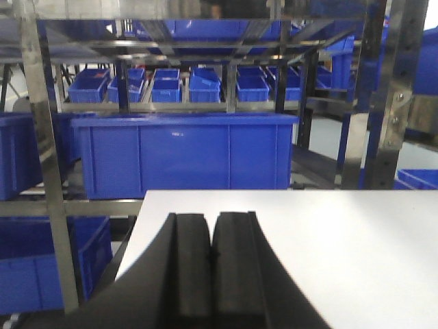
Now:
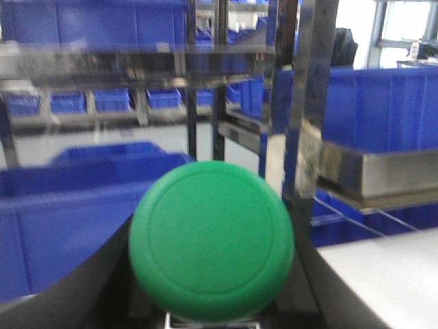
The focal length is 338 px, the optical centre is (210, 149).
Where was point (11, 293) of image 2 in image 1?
[128, 193]
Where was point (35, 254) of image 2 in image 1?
[149, 165]
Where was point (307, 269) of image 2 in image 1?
on the gripper
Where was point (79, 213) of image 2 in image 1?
[183, 135]
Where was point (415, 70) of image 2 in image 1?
out of view
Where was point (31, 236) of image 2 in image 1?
[146, 149]
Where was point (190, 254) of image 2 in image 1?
out of view
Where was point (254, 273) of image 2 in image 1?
out of view
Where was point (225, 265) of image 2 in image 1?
out of view
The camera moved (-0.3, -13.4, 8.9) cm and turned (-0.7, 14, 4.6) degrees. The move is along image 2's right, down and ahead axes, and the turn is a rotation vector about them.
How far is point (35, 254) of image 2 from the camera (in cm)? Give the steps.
Same point in image 1: (149, 165)
Lens distortion: small
Without the rotation = (149, 165) rotated by (0.7, -14, -4.6) degrees = (60, 171)
Parallax in y = 171 − 254 = -83 px
Pixels from centre = 171 − 149 = 22 px
Depth = (focal length × move down − pixels from centre × move ahead) ÷ parallax = (338 × (-13.4) − 22 × 8.9) ÷ (-83) = (-4529.2 − 195.8) ÷ (-83) = -4725 ÷ (-83) = 56.9 cm
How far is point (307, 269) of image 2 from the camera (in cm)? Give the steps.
Same point in image 1: it moves with the camera, so can't triangulate
Estimated depth ≈ 8.3 cm
